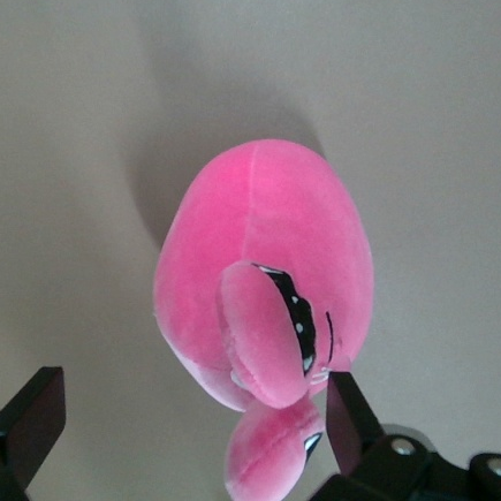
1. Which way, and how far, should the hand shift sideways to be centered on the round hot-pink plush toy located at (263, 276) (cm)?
Maybe 2.7 centimeters right.
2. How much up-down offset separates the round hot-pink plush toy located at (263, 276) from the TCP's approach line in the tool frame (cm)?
Looks like 4.0 centimeters up.
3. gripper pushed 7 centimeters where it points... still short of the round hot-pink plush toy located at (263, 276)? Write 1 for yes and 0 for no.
0
